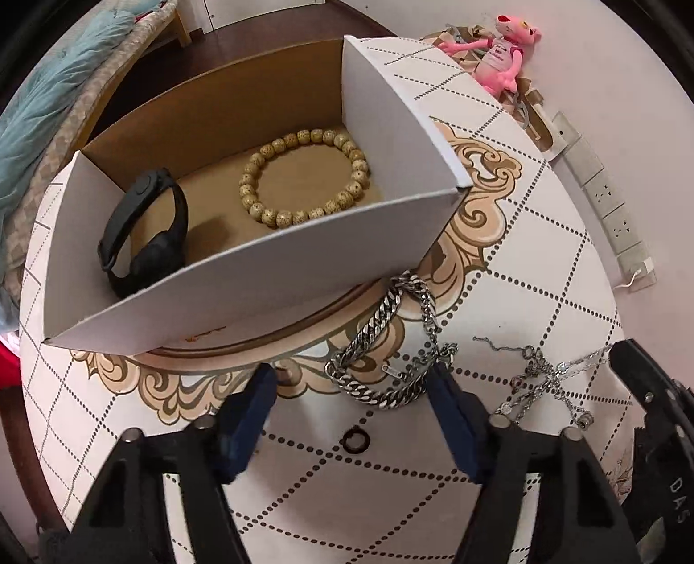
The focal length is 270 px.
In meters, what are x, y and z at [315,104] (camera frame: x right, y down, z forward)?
(-0.020, -0.114, 0.148)

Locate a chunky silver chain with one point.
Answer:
(379, 339)

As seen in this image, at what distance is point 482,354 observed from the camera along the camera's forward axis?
12.7 cm

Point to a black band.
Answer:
[143,232]

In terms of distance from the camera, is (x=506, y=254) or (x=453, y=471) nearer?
(x=453, y=471)

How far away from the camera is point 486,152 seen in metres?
0.168

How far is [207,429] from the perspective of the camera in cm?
6.2

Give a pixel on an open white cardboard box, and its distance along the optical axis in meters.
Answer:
(259,277), 0.088 meters

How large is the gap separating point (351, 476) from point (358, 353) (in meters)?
0.064

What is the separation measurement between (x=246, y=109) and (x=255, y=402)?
157mm

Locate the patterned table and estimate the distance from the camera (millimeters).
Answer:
(527, 268), 141 millimeters

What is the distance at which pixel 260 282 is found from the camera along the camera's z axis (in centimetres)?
9.2

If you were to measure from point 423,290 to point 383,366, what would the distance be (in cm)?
4.3

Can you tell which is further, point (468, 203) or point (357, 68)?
point (468, 203)

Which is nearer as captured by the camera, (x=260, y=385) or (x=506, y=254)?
(x=260, y=385)

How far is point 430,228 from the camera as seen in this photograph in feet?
0.309

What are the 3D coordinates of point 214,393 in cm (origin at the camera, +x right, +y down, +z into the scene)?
(-6.9, 5.7, 12.2)

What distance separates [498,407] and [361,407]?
0.244ft

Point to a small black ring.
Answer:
[355,440]

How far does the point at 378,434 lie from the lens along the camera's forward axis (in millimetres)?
117

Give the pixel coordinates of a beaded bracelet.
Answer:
(304, 179)

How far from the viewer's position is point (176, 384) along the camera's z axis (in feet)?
0.402

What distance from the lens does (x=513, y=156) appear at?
0.168 metres
